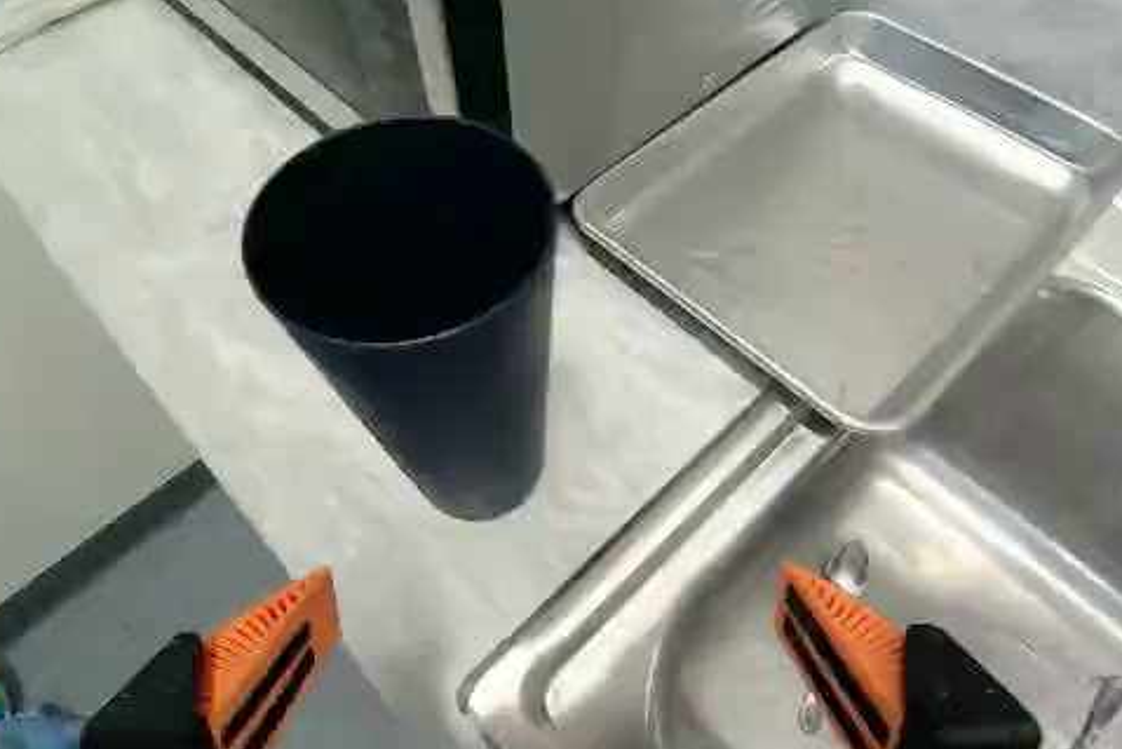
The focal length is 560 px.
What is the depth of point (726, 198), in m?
0.380
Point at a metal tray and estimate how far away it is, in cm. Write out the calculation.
Location: (855, 212)
Edges: (729, 87), (1011, 313)
Size in pixels = √((1011 - 729)² + (313 - 87)²) = 361 px
Physical size ≈ 23.9 cm
Distance from the camera = focal length × physical size / size in pixels = 560 × 23.9 / 361 = 37.1 cm
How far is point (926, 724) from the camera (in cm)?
11.2
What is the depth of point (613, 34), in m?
0.276
